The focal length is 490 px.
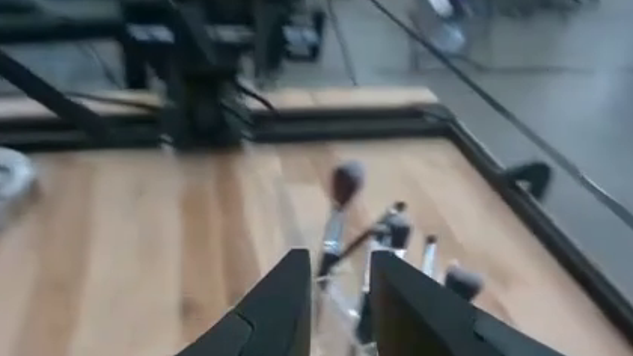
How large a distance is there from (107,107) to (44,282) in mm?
346

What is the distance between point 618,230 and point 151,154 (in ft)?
6.906

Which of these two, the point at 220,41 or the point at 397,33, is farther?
the point at 397,33

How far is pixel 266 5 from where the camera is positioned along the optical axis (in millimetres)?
433

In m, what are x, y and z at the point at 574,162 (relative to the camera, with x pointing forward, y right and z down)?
(2.477, 1.281, -0.079)

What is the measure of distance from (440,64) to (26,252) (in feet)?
10.371

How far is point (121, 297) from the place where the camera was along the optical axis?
1.446ft

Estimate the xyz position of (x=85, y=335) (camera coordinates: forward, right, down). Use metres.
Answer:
(0.403, -0.196, 0.133)

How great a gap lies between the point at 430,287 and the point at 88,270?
0.455 meters

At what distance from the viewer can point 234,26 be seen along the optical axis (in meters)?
0.438

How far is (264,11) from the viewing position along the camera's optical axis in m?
0.435

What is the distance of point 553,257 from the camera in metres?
0.550

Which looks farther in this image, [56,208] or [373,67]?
[373,67]

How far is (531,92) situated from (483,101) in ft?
1.381

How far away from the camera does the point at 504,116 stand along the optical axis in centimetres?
275.7

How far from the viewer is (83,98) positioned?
737 mm

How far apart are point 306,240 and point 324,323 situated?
11.4cm

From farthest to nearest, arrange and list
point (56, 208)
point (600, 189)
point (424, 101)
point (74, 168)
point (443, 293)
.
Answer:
point (600, 189), point (424, 101), point (74, 168), point (56, 208), point (443, 293)

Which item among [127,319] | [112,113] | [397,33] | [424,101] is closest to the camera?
[127,319]

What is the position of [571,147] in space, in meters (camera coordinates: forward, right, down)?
(2.599, 1.328, -0.161)

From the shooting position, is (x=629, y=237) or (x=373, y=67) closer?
(x=629, y=237)

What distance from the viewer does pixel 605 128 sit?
2807 millimetres

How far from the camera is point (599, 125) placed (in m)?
2.818
